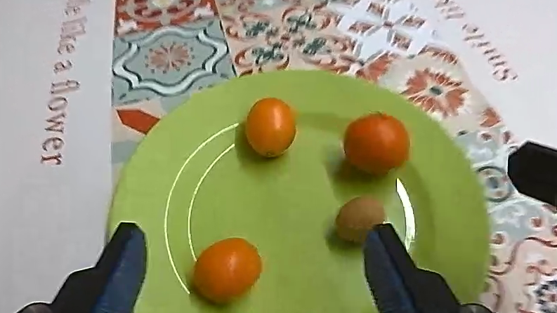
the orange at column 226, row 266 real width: 29 mm.
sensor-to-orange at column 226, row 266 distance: 198 mm.
